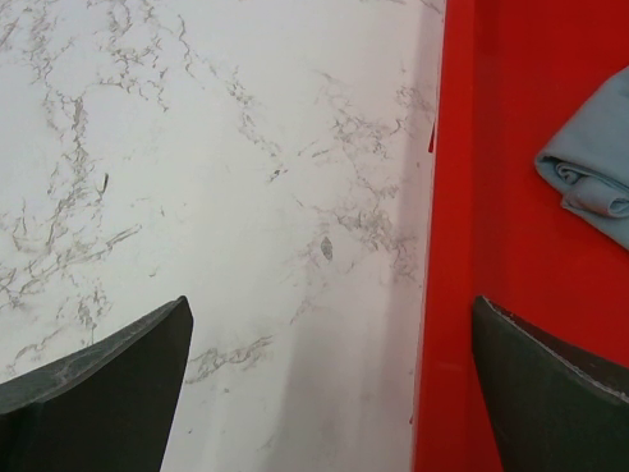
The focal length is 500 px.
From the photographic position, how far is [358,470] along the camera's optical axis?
0.633 feet

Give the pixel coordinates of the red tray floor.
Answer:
(504, 193)

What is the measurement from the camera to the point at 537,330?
114 mm

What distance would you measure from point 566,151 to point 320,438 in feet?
0.611

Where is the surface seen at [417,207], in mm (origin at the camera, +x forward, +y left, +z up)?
(263, -54, 15)

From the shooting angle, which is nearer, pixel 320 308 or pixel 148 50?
pixel 320 308

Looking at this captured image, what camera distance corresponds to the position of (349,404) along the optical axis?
0.679 ft

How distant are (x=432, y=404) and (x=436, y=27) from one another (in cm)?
29.6

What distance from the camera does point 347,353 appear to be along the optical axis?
0.219 meters

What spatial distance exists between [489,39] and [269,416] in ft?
0.920

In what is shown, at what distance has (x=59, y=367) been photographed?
0.097 metres

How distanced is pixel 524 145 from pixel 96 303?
242 millimetres

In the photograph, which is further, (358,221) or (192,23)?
(192,23)

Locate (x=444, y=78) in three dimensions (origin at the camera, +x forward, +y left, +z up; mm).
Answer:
(203, -53, 64)

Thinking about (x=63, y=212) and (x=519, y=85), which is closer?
(x=63, y=212)

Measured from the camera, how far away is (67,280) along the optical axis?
9.48 inches

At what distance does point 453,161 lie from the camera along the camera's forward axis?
17.9 cm

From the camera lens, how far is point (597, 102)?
0.280 metres
